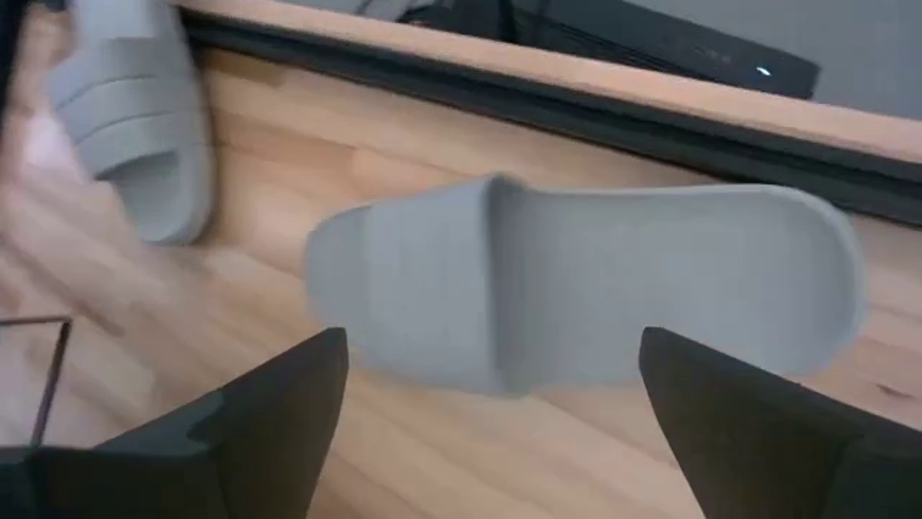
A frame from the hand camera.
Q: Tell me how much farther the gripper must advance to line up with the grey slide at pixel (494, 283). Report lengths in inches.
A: 3.6 inches
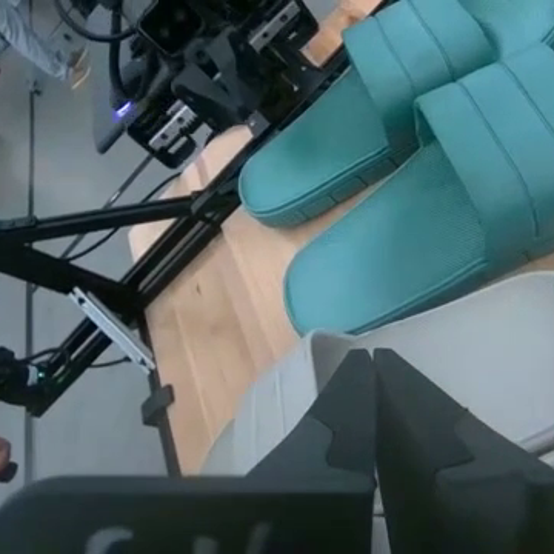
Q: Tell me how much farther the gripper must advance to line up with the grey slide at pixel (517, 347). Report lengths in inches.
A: 4.2 inches
